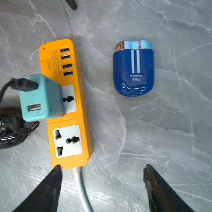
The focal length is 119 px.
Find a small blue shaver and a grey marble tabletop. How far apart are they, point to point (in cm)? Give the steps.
Small blue shaver: at (134, 73), depth ≈ 15.2 cm
Grey marble tabletop: at (194, 128), depth ≈ 17.2 cm
Difference in the image plane ≈ 11.5 cm
Depth difference = 17.2 - 15.2 = 2.0 cm
Total distance = √(difference in the image plane² + depth difference²) = √(11.5² + 2.0²) = 11.7 cm
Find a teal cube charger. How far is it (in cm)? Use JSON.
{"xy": [40, 99], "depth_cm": 11.0}
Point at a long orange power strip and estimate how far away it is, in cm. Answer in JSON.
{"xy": [66, 121], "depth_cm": 15.3}
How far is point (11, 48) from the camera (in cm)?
20.1
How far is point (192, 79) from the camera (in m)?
0.18
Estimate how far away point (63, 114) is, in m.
0.15
